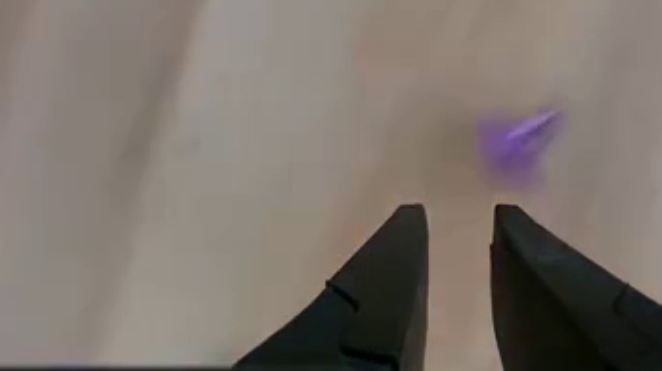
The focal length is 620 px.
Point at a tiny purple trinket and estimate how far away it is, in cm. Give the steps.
Position in the image: (515, 138)
Opposite edges: (518, 119), (528, 182)
Size in the image = √((528 - 518)² + (182 - 119)²) = 64 px
Actual size ≈ 1.6 cm
Distance = focal length × actual size / size in the image = 620 × 1.6 / 64 = 15.5 cm
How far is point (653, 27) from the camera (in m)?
0.16
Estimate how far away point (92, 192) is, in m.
0.16
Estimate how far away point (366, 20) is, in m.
0.16
